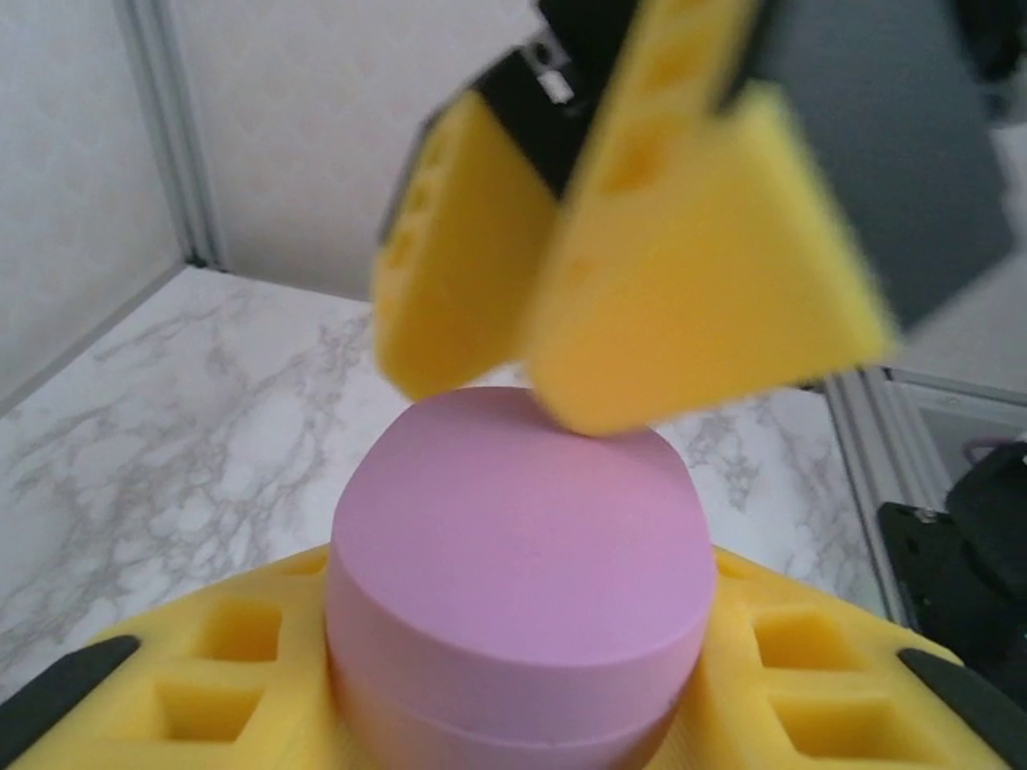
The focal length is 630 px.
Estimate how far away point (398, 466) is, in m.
0.067
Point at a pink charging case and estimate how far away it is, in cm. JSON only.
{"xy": [519, 600], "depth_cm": 5.0}
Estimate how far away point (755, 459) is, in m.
0.556
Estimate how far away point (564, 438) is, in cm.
7.7
